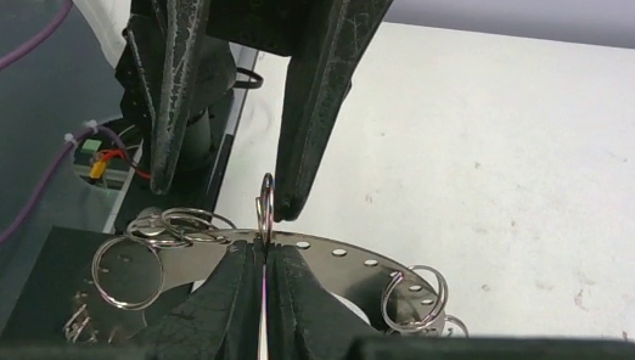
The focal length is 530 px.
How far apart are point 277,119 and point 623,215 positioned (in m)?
0.341

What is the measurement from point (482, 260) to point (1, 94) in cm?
51.2

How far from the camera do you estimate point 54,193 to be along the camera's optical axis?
1.528 feet

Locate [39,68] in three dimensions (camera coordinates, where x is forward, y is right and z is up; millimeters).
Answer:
(569, -312, 125)

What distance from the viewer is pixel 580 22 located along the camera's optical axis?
0.683m

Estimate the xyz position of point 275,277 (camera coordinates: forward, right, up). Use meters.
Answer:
(0.119, -0.010, -0.022)

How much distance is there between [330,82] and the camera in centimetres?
14.0

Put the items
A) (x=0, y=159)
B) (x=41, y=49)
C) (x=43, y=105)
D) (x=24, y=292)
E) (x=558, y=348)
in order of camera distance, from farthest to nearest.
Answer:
(x=41, y=49) > (x=43, y=105) > (x=0, y=159) > (x=24, y=292) > (x=558, y=348)

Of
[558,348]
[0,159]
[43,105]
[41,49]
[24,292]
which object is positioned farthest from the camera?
[41,49]

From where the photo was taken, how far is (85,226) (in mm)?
447

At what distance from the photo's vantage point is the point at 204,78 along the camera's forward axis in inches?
15.68

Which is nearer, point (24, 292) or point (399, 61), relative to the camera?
point (24, 292)

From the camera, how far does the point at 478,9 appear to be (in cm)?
68.0

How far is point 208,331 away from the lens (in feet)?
0.271

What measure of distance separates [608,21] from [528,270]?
0.391 meters

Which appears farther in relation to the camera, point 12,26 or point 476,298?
point 12,26

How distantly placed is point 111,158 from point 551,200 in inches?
16.34

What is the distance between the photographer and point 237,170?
0.505 metres

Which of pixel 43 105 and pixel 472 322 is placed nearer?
pixel 472 322

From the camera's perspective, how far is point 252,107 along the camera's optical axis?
22.16 inches

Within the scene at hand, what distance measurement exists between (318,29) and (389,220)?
0.344 meters

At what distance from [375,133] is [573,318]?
0.244 meters

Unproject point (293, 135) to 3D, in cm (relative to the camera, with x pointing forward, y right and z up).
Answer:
(14.4, -0.7, 1.2)
